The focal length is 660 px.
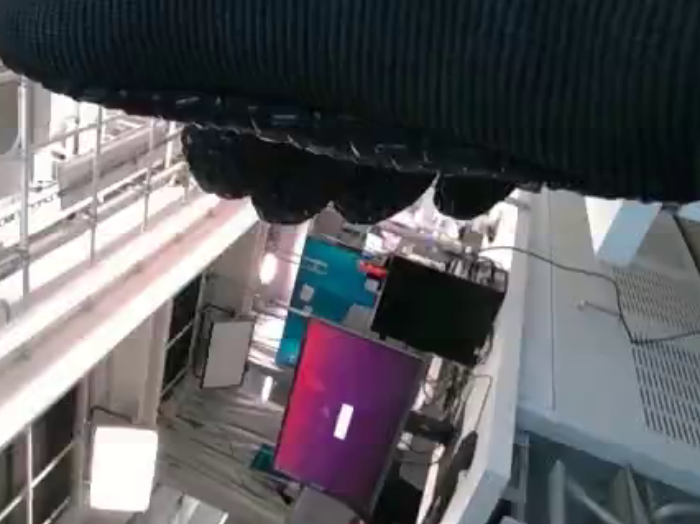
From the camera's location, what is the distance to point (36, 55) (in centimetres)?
7.4

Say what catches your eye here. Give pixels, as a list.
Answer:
- screen (344, 409)

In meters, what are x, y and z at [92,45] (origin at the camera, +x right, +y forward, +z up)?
(-0.029, 0.072, 0.024)

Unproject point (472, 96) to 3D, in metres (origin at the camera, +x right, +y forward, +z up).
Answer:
(0.011, 0.061, 0.015)

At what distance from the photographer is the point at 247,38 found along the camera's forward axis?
66 millimetres

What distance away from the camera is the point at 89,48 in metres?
0.072

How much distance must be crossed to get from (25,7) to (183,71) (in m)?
0.021

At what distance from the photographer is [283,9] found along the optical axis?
0.064m

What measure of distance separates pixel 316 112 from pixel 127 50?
0.073 ft

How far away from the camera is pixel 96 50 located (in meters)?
0.072

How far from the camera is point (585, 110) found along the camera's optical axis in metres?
0.058

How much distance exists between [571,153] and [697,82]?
0.011m

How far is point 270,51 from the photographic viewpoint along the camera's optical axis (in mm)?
66

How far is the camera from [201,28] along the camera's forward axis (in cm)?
6.8
